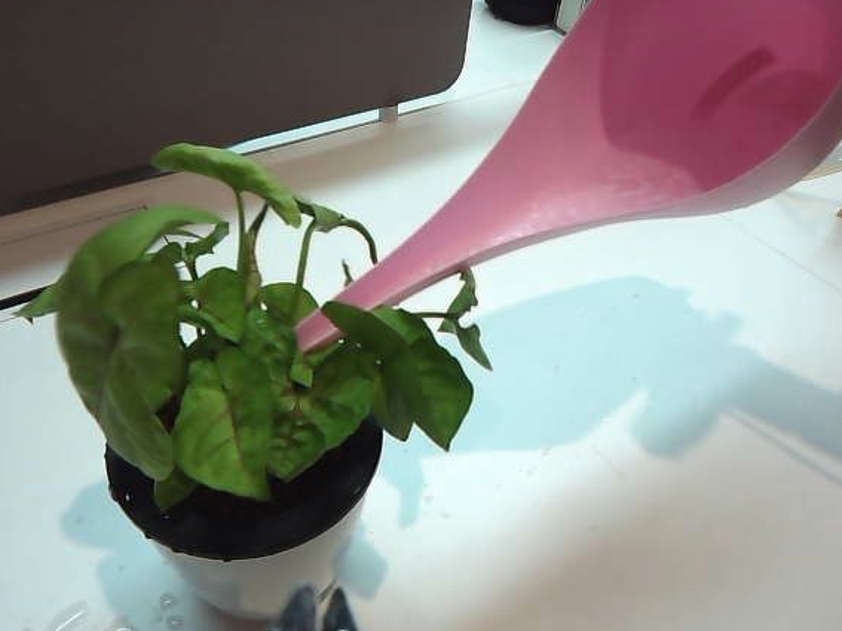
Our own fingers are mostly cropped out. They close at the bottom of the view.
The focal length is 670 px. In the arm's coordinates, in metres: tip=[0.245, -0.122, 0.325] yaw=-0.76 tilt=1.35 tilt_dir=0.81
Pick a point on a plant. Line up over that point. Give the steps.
Plant: at (241, 416)
Spot straight below the gripper: below the image
Error right in the image ≈ -0.043 m
Error up in the image ≈ 0.114 m
Image right, in the arm's axes = (cos(yaw), sin(yaw)) = (cos(-0.76), sin(-0.76)) = (0.725, -0.689)
Image up, in the arm's axes = (-sin(yaw), cos(yaw)) = (0.689, 0.725)
Move = error right × image right + error up × image up = -0.043 × (0.725, -0.689) + 0.114 × (0.689, 0.725) = (0.047, 0.112) m
Target = tip + move = (0.245, -0.122) + (0.047, 0.112) = (0.292, -0.010) m
Distance to move = √(0.047² + 0.112²) = 0.121 m
Lined up before the move (within 0.02 m)? 0.121 ≥ 0.02, so no
